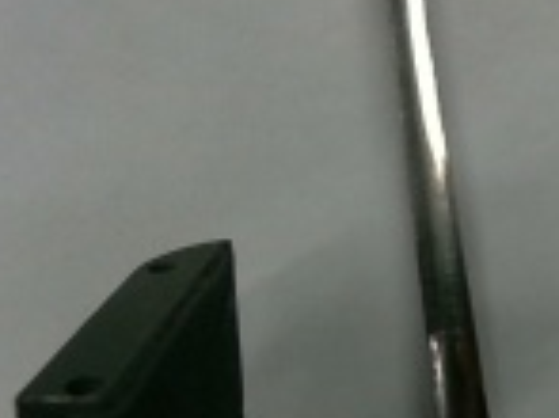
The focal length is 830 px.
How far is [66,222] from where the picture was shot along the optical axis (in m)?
0.134

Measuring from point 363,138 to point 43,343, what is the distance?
5.9 cm

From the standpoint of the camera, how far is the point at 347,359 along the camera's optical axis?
12.9 centimetres

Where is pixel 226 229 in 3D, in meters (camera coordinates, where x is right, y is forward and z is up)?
(-0.008, 0.131, -0.003)

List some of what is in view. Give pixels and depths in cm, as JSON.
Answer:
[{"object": "metal spoon", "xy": [431, 218], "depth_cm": 12.6}]

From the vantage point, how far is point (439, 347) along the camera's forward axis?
0.127 m

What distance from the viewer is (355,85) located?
128 mm

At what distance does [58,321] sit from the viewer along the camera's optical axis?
135 mm

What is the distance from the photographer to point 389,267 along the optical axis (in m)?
0.128

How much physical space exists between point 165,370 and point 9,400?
0.229 ft

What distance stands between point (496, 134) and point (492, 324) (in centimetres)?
3.0

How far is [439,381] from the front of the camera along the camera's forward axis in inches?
5.02

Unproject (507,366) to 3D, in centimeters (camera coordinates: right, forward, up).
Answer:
(3.6, 12.6, -2.5)

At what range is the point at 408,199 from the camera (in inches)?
5.01

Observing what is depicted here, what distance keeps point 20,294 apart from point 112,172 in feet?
0.077
